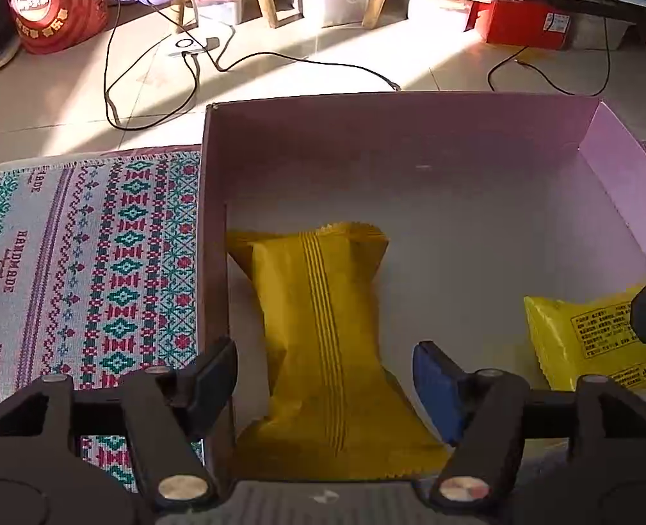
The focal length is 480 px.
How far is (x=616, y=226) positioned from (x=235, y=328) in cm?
23.4

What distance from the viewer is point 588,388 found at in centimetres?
8.9

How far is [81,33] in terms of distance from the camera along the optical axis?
966 millimetres

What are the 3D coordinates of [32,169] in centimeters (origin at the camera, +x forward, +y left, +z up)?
(26.5, 18.9, 5.8)

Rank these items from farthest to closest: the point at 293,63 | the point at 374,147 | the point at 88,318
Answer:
the point at 293,63 → the point at 374,147 → the point at 88,318

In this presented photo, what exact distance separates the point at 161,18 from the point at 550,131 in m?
1.050

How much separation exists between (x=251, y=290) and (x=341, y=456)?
0.319ft

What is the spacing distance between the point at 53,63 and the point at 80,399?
1138mm

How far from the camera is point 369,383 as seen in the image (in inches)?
6.15

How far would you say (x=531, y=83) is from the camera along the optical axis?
93.2cm

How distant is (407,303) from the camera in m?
0.225

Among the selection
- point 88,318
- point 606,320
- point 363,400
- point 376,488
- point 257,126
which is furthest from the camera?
point 257,126

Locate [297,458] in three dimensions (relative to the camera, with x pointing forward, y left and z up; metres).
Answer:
(0.149, 0.009, -0.065)

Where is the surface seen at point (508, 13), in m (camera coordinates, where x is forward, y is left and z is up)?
(0.959, -0.440, 0.586)

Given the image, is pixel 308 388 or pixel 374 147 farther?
pixel 374 147

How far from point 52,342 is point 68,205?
0.285ft

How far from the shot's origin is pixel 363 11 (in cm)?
100.8

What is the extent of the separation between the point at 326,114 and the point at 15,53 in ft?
3.760

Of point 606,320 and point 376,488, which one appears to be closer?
point 376,488

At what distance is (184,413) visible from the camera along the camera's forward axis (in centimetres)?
9.7

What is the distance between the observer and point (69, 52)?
37.60 inches

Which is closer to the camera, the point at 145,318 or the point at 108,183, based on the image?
the point at 145,318

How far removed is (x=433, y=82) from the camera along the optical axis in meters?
0.913
